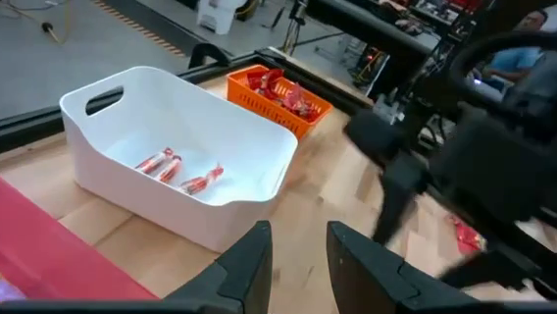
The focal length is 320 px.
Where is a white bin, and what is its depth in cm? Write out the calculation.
Pixel: (180, 211)
Edges: (59, 99), (275, 201)
Span in pixels = sqrt((275 - 59)**2 + (201 - 99)**2) = 239 px
Physical span ~ 19.4 cm
Depth = focal length * physical span / span in pixels = 320 * 19.4 / 239 = 26.0 cm
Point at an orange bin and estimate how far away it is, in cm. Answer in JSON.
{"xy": [250, 92], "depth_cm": 46.6}
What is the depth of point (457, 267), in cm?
19.5
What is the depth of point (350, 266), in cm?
8.2
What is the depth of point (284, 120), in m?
0.462
